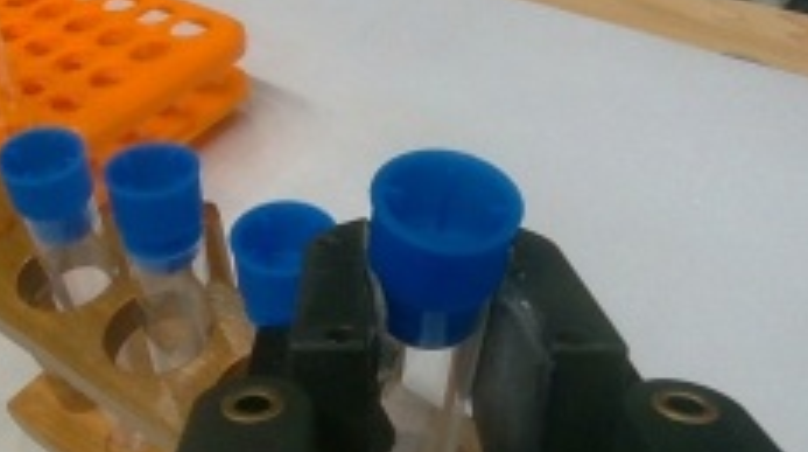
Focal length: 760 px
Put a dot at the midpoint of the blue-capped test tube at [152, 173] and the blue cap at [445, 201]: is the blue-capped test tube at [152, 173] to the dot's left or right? left
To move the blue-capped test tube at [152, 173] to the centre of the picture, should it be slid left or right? right
